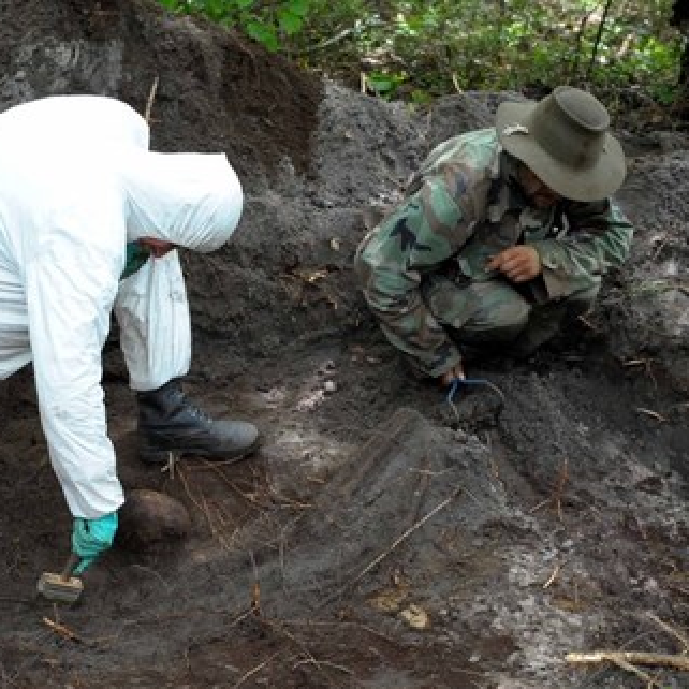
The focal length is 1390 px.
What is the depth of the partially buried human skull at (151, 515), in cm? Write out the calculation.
Edge pixels: (119, 522), (192, 522)
True size ≈ 23.6 cm
Size in pixels = 192 − 119 = 73 px
Distance = focal length × true size / size in pixels = 1390 × 23.6 / 73 = 449.4 cm
